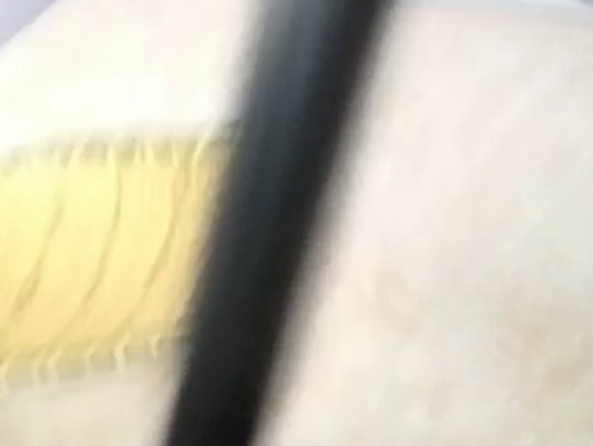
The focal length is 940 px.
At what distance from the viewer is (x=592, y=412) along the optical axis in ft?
1.137

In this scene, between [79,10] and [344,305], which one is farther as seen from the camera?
[79,10]

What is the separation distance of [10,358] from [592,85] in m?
0.329

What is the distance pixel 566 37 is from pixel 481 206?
0.130m

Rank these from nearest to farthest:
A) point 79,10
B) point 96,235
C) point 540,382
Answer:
1. point 540,382
2. point 96,235
3. point 79,10

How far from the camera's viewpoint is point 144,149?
20.02 inches

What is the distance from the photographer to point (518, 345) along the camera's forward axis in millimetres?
379

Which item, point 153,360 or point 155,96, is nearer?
point 153,360

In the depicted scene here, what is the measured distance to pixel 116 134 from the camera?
0.589 meters

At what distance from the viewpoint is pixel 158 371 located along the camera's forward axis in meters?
0.434

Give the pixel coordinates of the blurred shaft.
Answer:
(294, 169)

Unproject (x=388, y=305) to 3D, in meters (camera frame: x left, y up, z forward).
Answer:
(-0.041, -0.037, 0.417)

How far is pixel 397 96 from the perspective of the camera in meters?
0.519

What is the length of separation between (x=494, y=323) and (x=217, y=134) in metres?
0.226

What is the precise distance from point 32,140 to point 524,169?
0.339 meters

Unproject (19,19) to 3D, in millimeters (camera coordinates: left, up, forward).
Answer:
(246, 179, 794)

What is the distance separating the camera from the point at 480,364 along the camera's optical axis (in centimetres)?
37.9

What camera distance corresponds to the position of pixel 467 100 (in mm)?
497

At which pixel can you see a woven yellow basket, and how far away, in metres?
(65, 250), 0.507 metres
